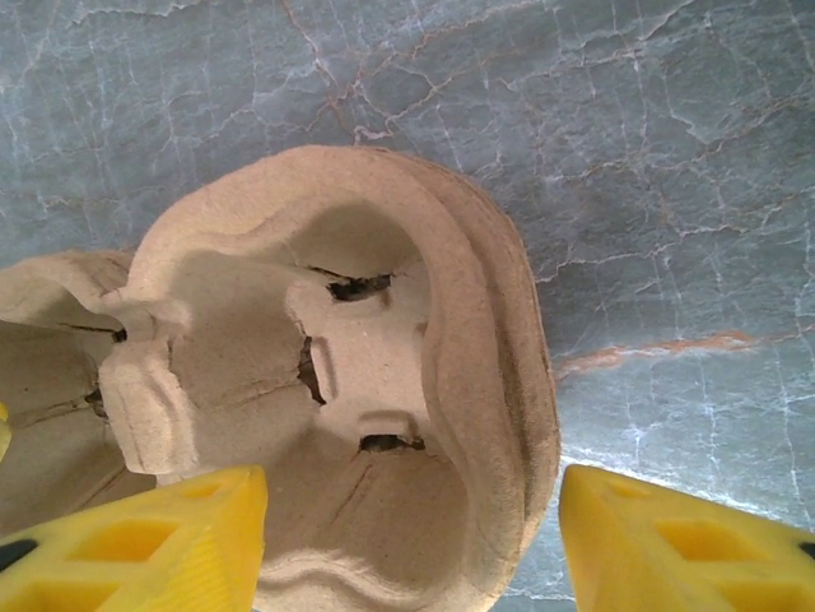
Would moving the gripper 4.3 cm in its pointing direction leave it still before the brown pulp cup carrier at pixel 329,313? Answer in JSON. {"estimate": true}
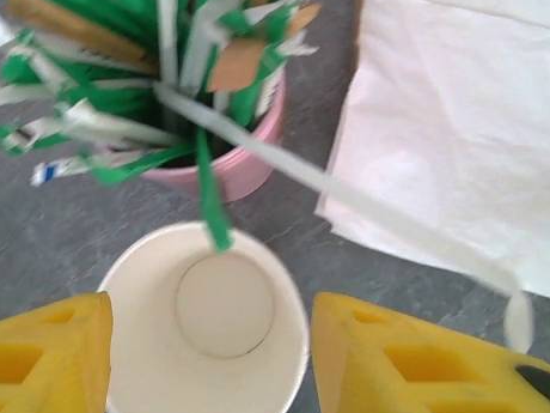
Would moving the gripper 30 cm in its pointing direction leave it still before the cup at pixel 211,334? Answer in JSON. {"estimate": false}
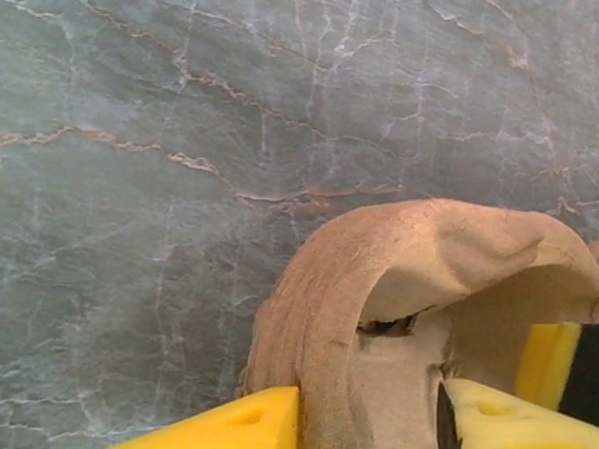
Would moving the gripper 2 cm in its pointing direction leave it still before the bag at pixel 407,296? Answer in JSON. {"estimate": true}
